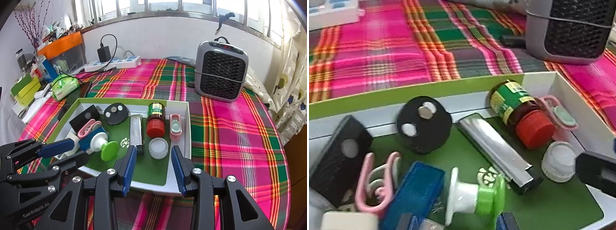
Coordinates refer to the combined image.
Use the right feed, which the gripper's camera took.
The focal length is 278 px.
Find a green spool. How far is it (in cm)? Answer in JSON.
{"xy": [476, 197], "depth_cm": 14.9}
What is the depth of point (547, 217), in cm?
17.5
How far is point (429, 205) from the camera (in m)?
0.16
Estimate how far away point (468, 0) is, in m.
0.42
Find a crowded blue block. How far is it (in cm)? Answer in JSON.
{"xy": [412, 197], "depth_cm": 15.9}
